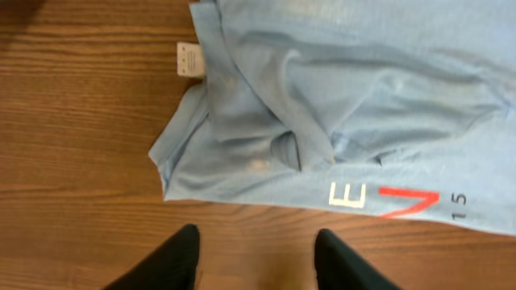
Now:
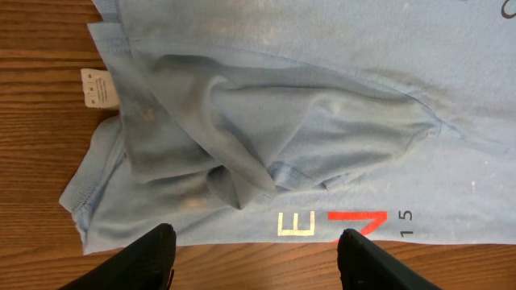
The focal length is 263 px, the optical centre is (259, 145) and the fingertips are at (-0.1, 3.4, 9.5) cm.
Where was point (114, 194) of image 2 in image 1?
[192, 151]
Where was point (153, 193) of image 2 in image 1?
[225, 153]
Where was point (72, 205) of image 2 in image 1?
[158, 158]
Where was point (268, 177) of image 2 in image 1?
[328, 145]
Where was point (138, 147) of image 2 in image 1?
[219, 110]
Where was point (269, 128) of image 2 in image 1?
[334, 99]
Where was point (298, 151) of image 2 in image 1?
[358, 123]
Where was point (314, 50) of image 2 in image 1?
[383, 29]
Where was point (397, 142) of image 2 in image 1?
[458, 122]
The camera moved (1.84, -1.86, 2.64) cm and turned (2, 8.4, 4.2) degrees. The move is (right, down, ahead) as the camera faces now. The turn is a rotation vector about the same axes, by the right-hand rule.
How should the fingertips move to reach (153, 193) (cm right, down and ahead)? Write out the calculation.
In image 1: (225, 153)
Lens distortion: small
Without the rotation = (225, 153) rotated by (-2, -8.4, -4.2) degrees = (186, 167)
Shift in x = 186 - 153 = 33 px
Pixels from centre = 186 - 259 = -73 px
Depth = (focal length * move right - pixels from centre * move ahead) / shift = (263 * 1.84 - (-73) * 2.64) / 33 = (483.92 - (-192.72)) / 33 = 676.64 / 33 = 20.5 cm
Right of the camera = (x - centre x) * depth / focal length = (153 - 259) * 20.5 / 263 = -8.3 cm
Down from the camera = (y - centre y) * depth / focal length = (193 - 145) * 20.5 / 263 = 3.7 cm
Offset = (right, down, depth) - fingertips = (-8.3, 3.7, 20.5) - (-0.1, 3.4, 9.5) = (-8.2, 0.3, 11.0) cm
Between the fingers? no
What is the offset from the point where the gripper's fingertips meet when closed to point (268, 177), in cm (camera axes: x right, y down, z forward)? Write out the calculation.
In image 1: (328, 145)
Lens distortion: small
Without the rotation = (328, 145) rotated by (-2, -8.4, -4.2) degrees = (288, 151)
Shift in y = 151 - 177 = -26 px
Pixels from centre = 151 - 145 = 6 px
Depth = (focal length * move down - pixels from centre * move ahead) / shift = (263 * (-1.86) - 6 * 2.64) / (-26) = (-489.18 - 15.84) / (-26) = -505.02 / (-26) = 19.4 cm
Right of the camera = (x - centre x) * depth / focal length = (268 - 259) * 19.4 / 263 = 0.7 cm
Down from the camera = (y - centre y) * depth / focal length = (177 - 145) * 19.4 / 263 = 2.4 cm
Offset = (right, down, depth) - fingertips = (0.7, 2.4, 19.4) - (-0.1, 3.4, 9.5) = (0.8, -1.0, 9.9) cm
Between the fingers? no
